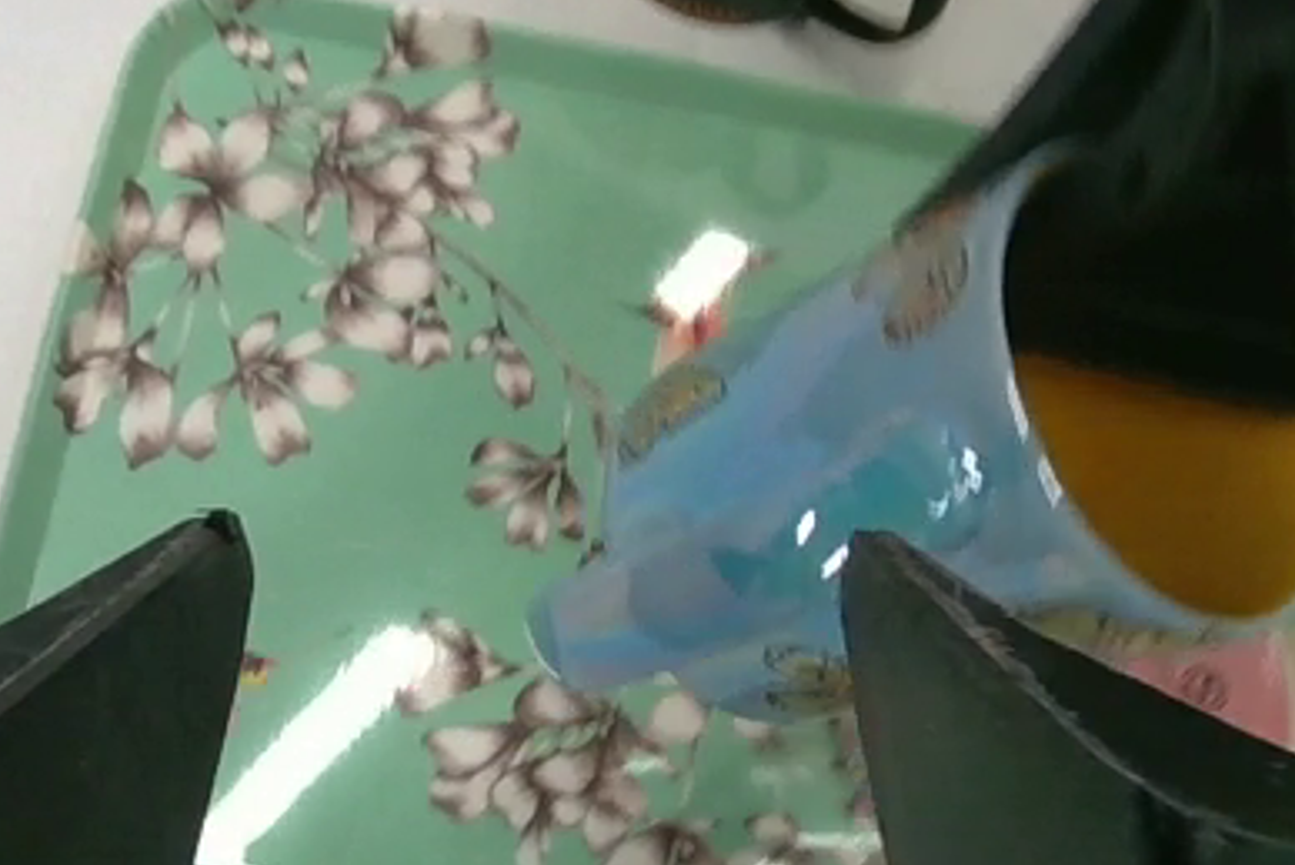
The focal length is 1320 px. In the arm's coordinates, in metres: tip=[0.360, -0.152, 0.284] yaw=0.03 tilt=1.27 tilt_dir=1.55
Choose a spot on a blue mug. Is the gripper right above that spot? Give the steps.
Blue mug: pixel (859, 409)
Spot straight below the gripper: (429, 786)
Gap right in the image ~ 0.053 m
Gap up in the image ~ 0.035 m
Image right, in the arm's axes = (cos(yaw), sin(yaw)) = (cos(0.03), sin(0.03)) = (1.000, 0.030)
Image up, in the arm's axes = (-sin(yaw), cos(yaw)) = (-0.030, 1.000)
Move = gap right * image right + gap up * image up = 0.053 * (1.000, 0.030) + 0.035 * (-0.030, 1.000) = (0.052, 0.037) m
Goal = tip + move = (0.360, -0.152) + (0.052, 0.037) = (0.412, -0.115) m
Length of the move = sqrt(0.052**2 + 0.037**2) = 0.064 m
Lined up (within 0.02 m)? 0.064 >= 0.02, so no
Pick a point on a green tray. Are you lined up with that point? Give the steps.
Green tray: pixel (375, 242)
Spot straight below the gripper: (429, 786)
Gap right in the image ~ -0.030 m
Gap up in the image ~ 0.179 m
Image right, in the arm's axes = (cos(yaw), sin(yaw)) = (cos(0.03), sin(0.03)) = (1.000, 0.030)
Image up, in the arm's axes = (-sin(yaw), cos(yaw)) = (-0.030, 1.000)
Move = gap right * image right + gap up * image up = -0.030 * (1.000, 0.030) + 0.179 * (-0.030, 1.000) = (-0.035, 0.178) m
Goal = tip + move = (0.360, -0.152) + (-0.035, 0.178) = (0.325, 0.026) m
Length of the move = sqrt((-0.035)**2 + 0.178**2) = 0.181 m
Lined up (within 0.02 m)? 0.181 >= 0.02, so no
